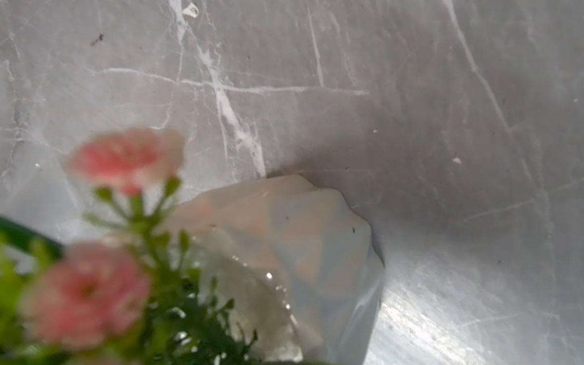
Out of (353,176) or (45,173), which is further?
(45,173)

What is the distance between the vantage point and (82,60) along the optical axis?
0.207 meters

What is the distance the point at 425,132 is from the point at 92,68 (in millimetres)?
175

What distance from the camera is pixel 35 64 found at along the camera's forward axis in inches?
8.67

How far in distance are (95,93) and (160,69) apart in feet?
0.140

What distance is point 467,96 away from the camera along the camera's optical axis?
13.3cm

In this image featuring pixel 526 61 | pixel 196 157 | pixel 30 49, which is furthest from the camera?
pixel 30 49

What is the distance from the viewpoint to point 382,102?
5.79 inches

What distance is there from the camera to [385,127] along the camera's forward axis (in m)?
0.147

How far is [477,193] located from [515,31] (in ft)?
0.198

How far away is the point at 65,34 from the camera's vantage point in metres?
0.210

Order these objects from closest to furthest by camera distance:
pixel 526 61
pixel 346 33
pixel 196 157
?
pixel 526 61
pixel 346 33
pixel 196 157

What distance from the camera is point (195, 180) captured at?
7.39 inches

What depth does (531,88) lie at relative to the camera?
12.4 cm

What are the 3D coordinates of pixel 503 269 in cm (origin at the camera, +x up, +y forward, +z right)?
(-3.5, 13.3, 9.1)

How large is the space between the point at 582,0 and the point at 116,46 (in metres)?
0.210

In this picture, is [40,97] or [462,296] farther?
[40,97]

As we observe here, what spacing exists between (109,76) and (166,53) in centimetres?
3.7

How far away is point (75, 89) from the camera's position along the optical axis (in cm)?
21.1

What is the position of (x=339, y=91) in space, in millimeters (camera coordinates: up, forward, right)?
(37, 154, 22)

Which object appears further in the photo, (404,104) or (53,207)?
(53,207)

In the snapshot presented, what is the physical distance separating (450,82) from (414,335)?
106mm

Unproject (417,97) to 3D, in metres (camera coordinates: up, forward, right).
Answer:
(0.033, 0.141, 0.053)
